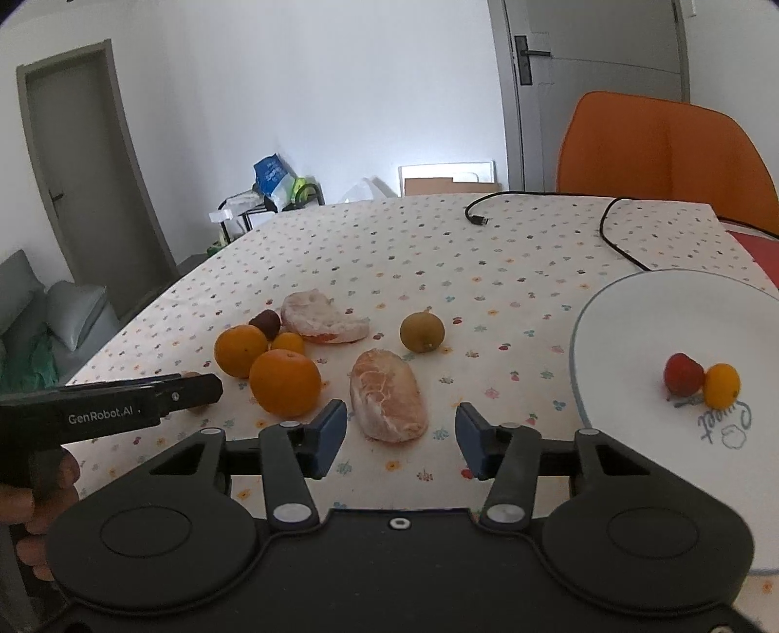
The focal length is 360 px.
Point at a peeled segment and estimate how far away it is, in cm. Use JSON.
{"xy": [388, 405], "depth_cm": 18.0}
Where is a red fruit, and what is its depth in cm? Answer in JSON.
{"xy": [682, 377], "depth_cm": 14.8}
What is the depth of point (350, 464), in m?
0.173
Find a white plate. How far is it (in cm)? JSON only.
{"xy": [647, 317], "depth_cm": 18.8}
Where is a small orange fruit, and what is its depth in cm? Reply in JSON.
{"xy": [285, 381], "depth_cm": 19.0}
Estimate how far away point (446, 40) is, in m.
1.229
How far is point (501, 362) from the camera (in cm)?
21.3
